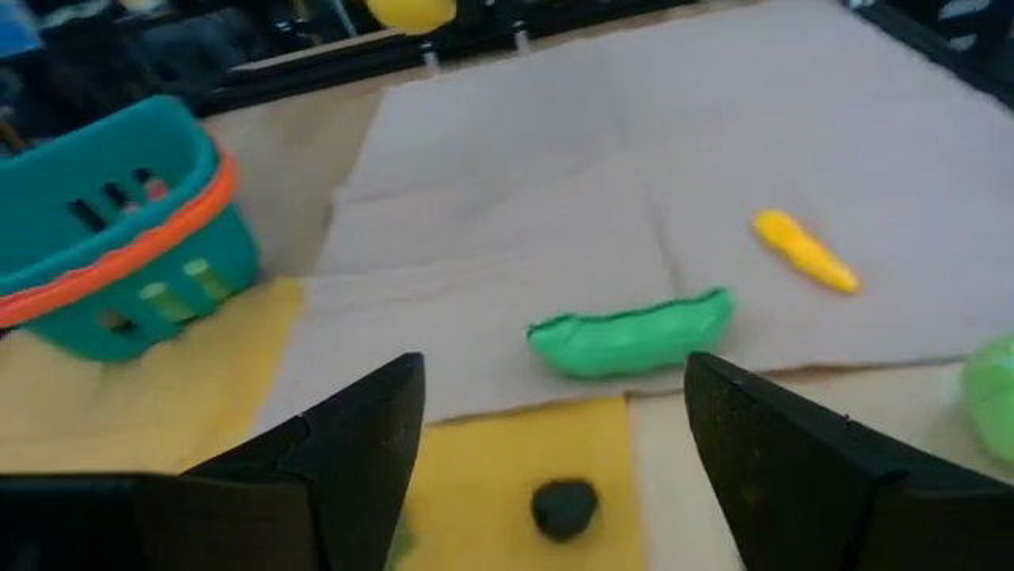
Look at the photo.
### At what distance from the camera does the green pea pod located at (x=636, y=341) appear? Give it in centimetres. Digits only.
22.7

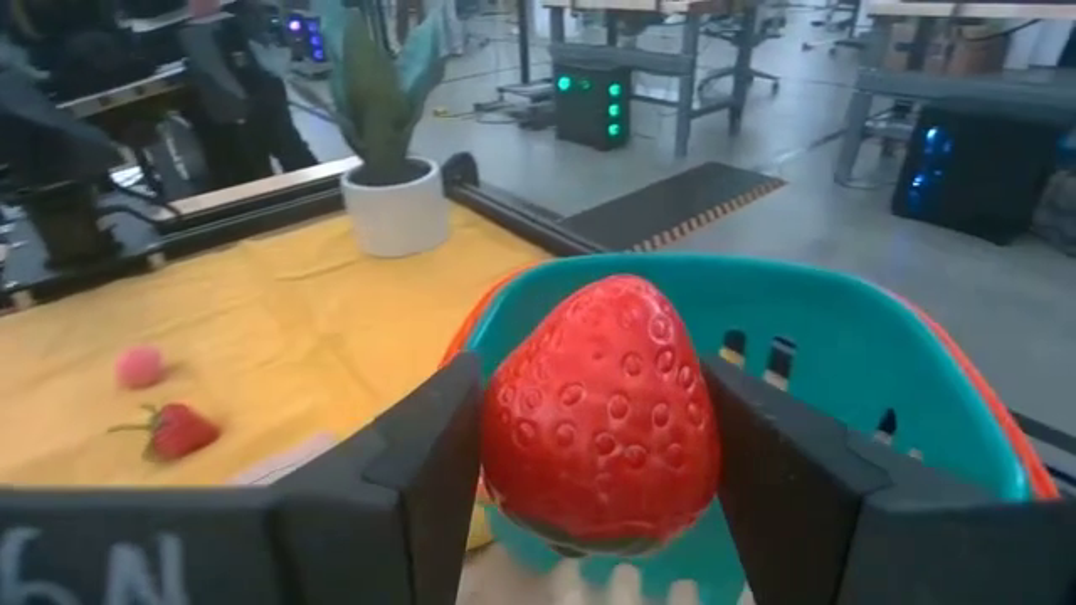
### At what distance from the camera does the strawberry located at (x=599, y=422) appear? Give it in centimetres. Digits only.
8.8

